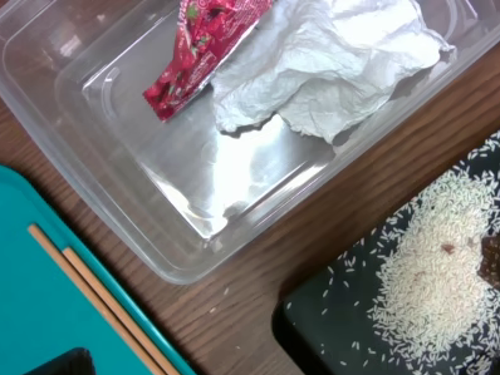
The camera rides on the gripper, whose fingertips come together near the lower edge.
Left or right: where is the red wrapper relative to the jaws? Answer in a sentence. It's left for the red wrapper.
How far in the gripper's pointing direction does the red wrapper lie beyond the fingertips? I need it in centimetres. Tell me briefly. Around 24.6 centimeters forward.
